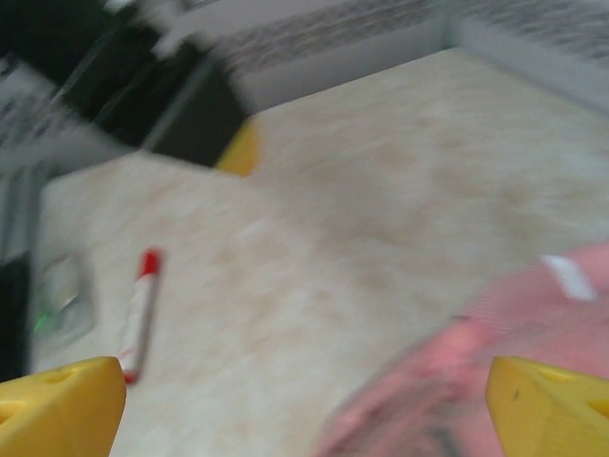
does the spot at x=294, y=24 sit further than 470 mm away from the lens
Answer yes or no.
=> Yes
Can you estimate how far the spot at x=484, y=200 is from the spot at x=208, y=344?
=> 320 mm
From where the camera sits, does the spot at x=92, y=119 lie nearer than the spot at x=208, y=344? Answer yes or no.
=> Yes
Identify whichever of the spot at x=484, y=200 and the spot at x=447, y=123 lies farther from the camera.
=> The spot at x=447, y=123
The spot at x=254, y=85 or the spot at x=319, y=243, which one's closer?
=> The spot at x=319, y=243
